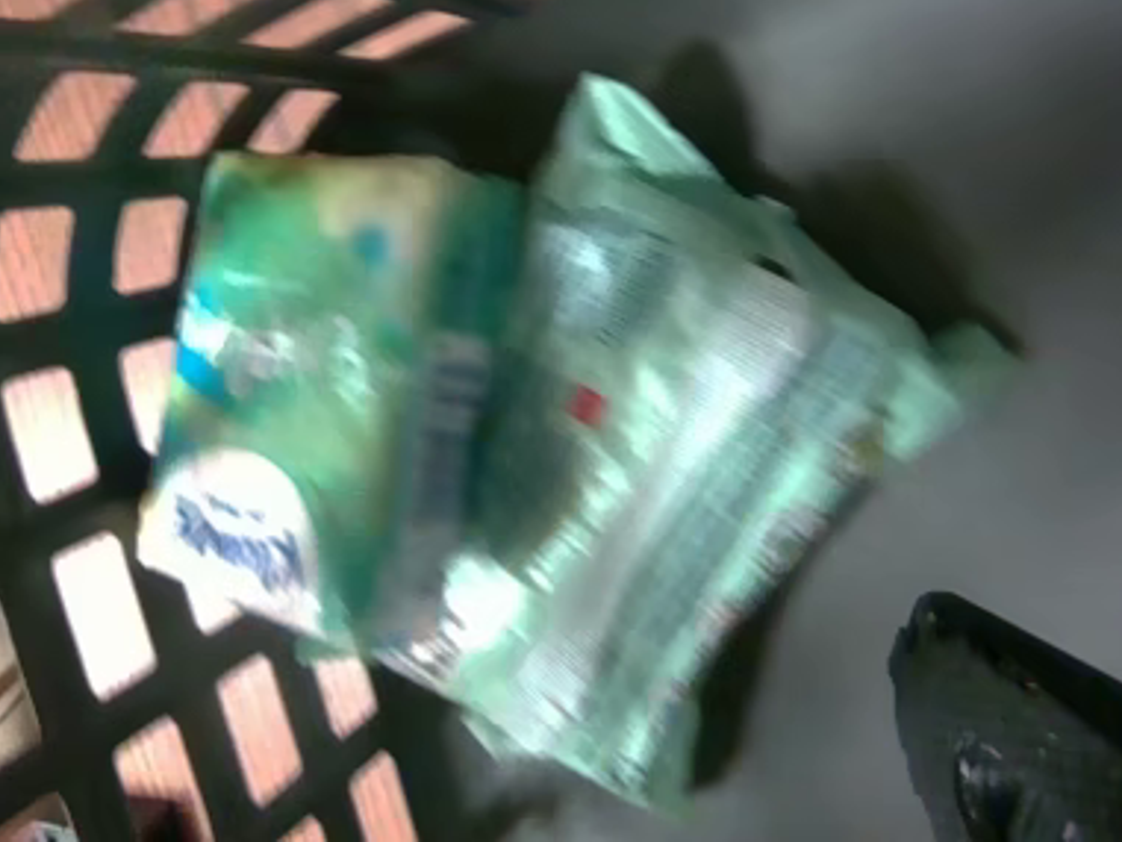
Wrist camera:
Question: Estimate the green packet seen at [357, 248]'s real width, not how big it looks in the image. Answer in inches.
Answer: Roughly 1.9 in.

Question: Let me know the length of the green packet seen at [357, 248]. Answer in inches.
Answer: Roughly 2.8 in.

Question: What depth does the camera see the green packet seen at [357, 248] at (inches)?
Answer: Roughly 5.6 in.

